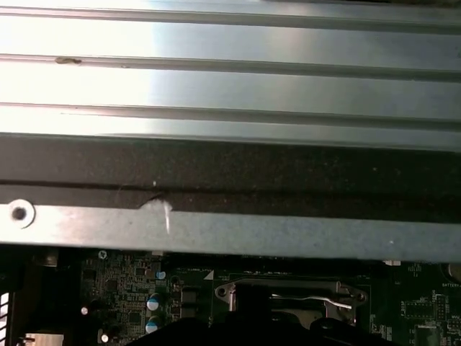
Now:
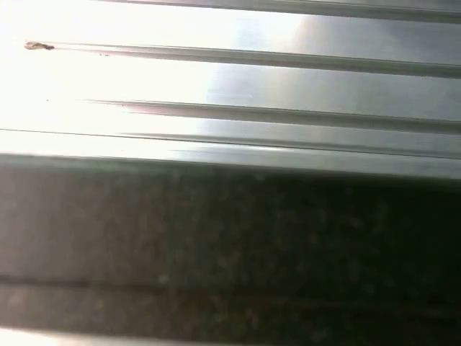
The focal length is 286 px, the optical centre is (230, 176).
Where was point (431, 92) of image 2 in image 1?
[421, 96]
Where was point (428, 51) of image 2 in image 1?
[417, 58]
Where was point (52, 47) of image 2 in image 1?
[80, 61]
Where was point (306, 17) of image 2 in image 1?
[306, 30]
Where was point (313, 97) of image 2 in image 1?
[313, 102]
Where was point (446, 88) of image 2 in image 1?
[435, 92]
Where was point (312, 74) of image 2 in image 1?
[312, 81]
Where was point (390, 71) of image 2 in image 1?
[383, 77]
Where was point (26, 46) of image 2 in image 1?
[57, 61]
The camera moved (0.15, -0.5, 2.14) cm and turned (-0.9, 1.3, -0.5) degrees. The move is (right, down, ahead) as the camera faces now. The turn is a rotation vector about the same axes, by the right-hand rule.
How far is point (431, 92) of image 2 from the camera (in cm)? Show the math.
In image 1: (421, 96)
Lens distortion: small
Corrected for the turn = (421, 96) rotated by (0.9, -1.3, 0.5) degrees = (413, 94)
Shift in x = 413 - 431 = -18 px
Pixels from centre = 413 - 230 = 183 px
Depth = (focal length · move right - pixels from centre · move ahead) / shift = (286 · 0.15 - 183 · 2.14) / (-18) = (42.9 - 391.62) / (-18) = -348.72 / (-18) = 19.4 cm
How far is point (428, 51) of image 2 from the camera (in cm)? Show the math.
In image 1: (417, 58)
Lens distortion: small
Corrected for the turn = (417, 58) rotated by (0.9, -1.3, 0.5) degrees = (410, 56)
Shift in x = 410 - 428 = -18 px
Pixels from centre = 410 - 230 = 180 px
Depth = (focal length · move right - pixels from centre · move ahead) / shift = (286 · 0.15 - 180 · 2.14) / (-18) = (42.9 - 385.2) / (-18) = -342.3 / (-18) = 19.0 cm
